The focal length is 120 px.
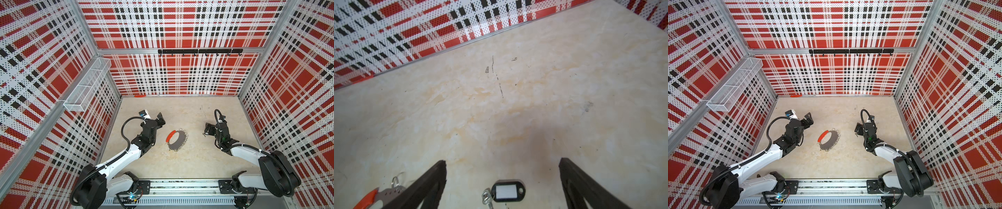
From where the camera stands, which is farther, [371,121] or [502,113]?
[371,121]

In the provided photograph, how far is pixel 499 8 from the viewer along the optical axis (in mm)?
396

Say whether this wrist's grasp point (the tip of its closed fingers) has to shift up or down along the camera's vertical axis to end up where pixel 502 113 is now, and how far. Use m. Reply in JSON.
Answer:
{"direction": "up", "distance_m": 0.030}

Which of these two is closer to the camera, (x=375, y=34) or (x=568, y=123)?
(x=568, y=123)

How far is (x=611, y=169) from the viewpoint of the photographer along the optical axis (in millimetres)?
152

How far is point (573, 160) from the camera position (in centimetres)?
16.7

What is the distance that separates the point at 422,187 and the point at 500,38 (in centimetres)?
38.3

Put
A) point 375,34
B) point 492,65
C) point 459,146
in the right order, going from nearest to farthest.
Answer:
1. point 459,146
2. point 492,65
3. point 375,34

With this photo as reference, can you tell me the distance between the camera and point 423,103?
1.014 ft

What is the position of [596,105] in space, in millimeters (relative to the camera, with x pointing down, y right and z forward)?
(5, 157, 197)

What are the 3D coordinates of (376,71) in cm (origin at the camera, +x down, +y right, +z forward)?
(-12.6, -55.8, 51.4)

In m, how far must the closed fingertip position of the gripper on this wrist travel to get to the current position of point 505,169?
0.101

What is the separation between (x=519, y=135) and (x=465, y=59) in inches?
10.87

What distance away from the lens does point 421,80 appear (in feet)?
1.198

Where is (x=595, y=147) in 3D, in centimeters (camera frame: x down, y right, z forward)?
(6.0, 13.3, 16.8)

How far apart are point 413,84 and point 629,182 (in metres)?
0.512

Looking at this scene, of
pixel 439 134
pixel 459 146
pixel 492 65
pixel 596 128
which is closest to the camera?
pixel 596 128

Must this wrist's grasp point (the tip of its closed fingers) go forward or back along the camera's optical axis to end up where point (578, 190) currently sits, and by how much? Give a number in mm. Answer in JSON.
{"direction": "back", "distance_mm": 25}

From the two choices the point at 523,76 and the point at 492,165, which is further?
the point at 523,76

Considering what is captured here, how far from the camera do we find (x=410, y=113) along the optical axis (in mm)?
304

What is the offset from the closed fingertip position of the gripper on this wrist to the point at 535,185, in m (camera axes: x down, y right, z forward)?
(0.058, 0.047, 0.069)

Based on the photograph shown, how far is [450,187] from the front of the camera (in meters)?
0.190

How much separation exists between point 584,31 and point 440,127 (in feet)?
1.320

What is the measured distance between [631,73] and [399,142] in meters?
0.485

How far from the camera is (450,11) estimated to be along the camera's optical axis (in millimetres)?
388

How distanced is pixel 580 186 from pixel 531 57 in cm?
27.2

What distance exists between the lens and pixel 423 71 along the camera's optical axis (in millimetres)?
388
